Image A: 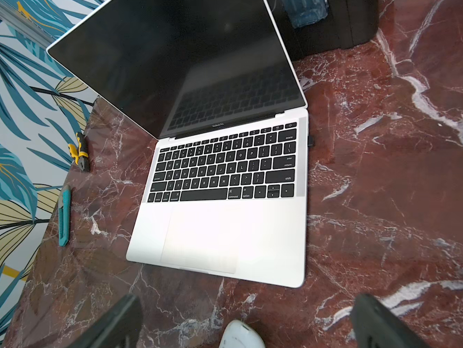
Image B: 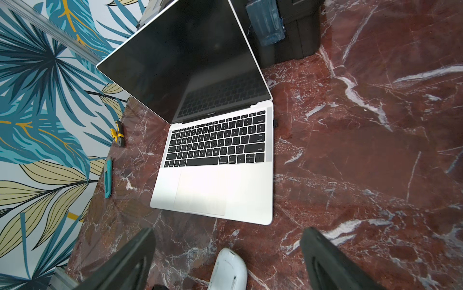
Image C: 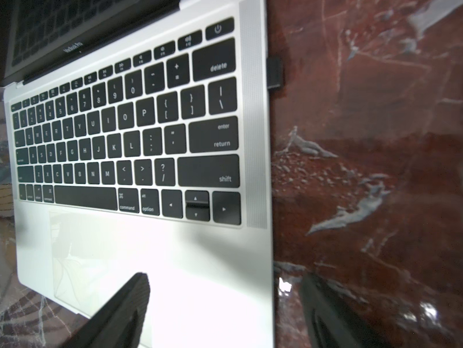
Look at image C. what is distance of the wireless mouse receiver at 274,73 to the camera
~9.4 cm.
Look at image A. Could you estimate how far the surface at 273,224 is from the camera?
~28.3 cm.
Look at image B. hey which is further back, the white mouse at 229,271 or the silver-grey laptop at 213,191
The silver-grey laptop.
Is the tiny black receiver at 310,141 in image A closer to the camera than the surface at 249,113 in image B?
Yes.
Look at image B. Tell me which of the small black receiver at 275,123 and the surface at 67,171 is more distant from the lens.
The surface at 67,171.
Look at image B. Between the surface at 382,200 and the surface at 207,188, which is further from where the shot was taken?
The surface at 207,188.
